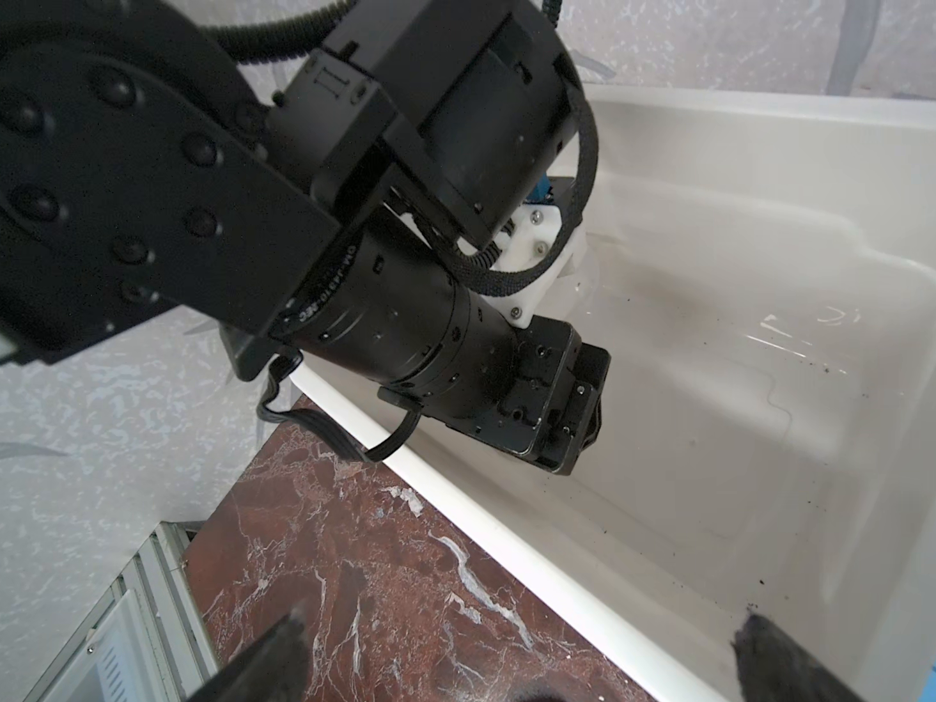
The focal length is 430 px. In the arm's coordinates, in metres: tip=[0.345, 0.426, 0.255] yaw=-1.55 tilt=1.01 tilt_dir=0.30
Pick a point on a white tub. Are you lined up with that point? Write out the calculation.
White tub: at (846, 254)
Spot straight below the gripper: (594, 630)
Offset right in the image ~ 0.143 m
Offset up in the image ~ 0.173 m
Image right, in the arm's axes = (cos(yaw), sin(yaw)) = (cos(-1.55), sin(-1.55)) = (0.021, -1.000)
Image up, in the arm's axes = (-sin(yaw), cos(yaw)) = (1.000, 0.021)
Move = offset right * image right + offset up * image up = 0.143 * (0.021, -1.000) + 0.173 * (1.000, 0.021) = (0.176, -0.139) m
Target = tip + move = (0.345, 0.426) + (0.176, -0.139) = (0.521, 0.287) m
Distance to move = sqrt(0.176**2 + (-0.139)**2) = 0.224 m
Lined up (within 0.02 m)? 0.224 >= 0.02, so no
